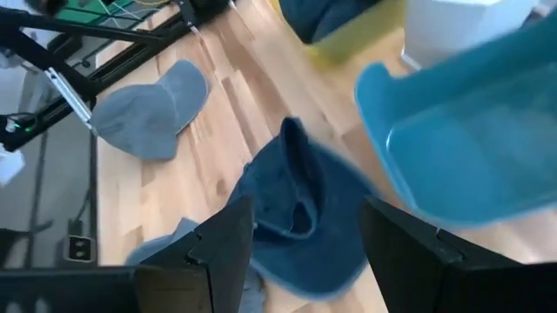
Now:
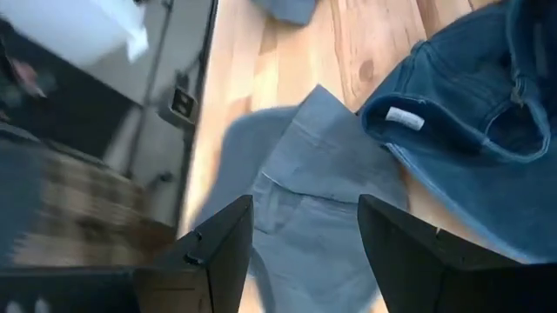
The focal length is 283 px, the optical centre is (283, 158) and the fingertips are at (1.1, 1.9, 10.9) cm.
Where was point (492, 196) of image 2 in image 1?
[296, 263]
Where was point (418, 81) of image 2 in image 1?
[250, 193]
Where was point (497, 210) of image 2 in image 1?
[299, 272]
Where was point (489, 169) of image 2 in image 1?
[293, 246]
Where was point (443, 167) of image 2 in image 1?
[268, 253]
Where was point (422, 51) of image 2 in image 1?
[249, 172]
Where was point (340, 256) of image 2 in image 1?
out of view
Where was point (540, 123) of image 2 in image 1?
[309, 211]
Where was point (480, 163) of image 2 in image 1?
[288, 244]
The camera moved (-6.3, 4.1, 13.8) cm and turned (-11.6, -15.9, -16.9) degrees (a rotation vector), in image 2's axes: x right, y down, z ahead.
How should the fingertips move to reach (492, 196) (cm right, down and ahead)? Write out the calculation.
Match in image 1: (296, 263)
Lens distortion: small
With the camera's turn undone = (296, 263) rotated by (11.6, 15.9, 16.9) degrees = (351, 215)
Shift in x = 351 - 492 = -141 px
Pixels from centre = 351 - 283 = 68 px
Depth = (focal length * move right - pixels from centre * move ahead) / shift = (283 * (-6.3) - 68 * 13.8) / (-141) = (-1782.9 - 938.4) / (-141) = -2721.3 / (-141) = 19.3 cm
Right of the camera ~ 14.4 cm
Down from the camera ~ 2.7 cm
From the fingertips = (right, down, depth) - fingertips = (14.4, 2.7, 19.3) - (1.1, 1.9, 10.9) = (13.3, 0.8, 8.4) cm
Would the fingertips close on that exact spot? no
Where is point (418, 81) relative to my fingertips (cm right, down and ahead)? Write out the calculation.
Match in image 1: (250, 193)
Lens distortion: small
With the camera's turn undone = (250, 193) rotated by (11.6, 15.9, 16.9) degrees = (328, 136)
Shift in x = 328 - 418 = -90 px
Pixels from centre = 328 - 283 = 45 px
Depth = (focal length * move right - pixels from centre * move ahead) / shift = (283 * (-6.3) - 45 * 13.8) / (-90) = (-1782.9 - 621) / (-90) = -2403.9 / (-90) = 26.7 cm
Right of the camera = (x - centre x) * depth / focal length = (418 - 283) * 26.7 / 283 = 12.7 cm
Down from the camera = (y - centre y) * depth / focal length = (81 - 158) * 26.7 / 283 = -7.3 cm
From the fingertips = (right, down, depth) - fingertips = (12.7, -7.3, 26.7) - (1.1, 1.9, 10.9) = (11.6, -9.2, 15.8) cm
Would the fingertips close on that exact spot? no
